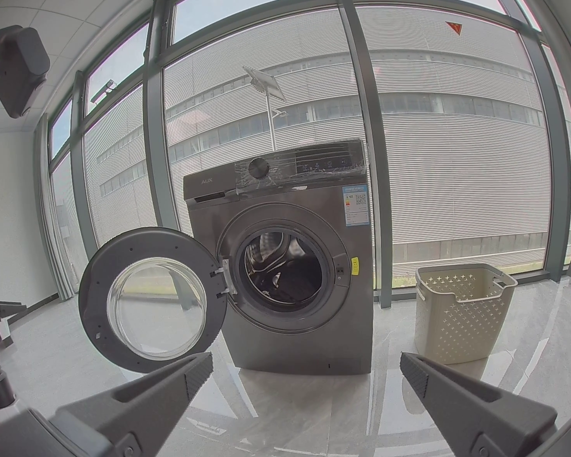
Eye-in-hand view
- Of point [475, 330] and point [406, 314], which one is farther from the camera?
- Looks like point [406, 314].
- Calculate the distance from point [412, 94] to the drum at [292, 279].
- About 118.3 cm, straight-line.
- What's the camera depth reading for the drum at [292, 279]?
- 74.0 cm, roughly.
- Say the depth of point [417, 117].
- Depth: 91.8 cm.
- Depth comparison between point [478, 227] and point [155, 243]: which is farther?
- Point [478, 227] is the more distant one.
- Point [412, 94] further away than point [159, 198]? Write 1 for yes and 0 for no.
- 0
